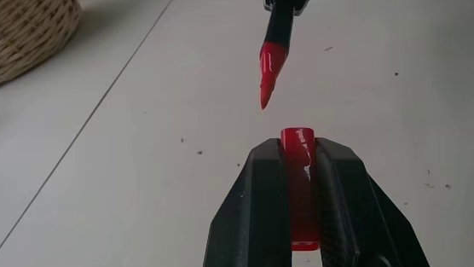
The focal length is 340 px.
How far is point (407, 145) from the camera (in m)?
0.160
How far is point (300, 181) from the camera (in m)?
0.087
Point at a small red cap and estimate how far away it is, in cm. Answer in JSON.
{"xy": [298, 174], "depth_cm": 8.8}
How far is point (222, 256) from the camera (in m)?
0.060
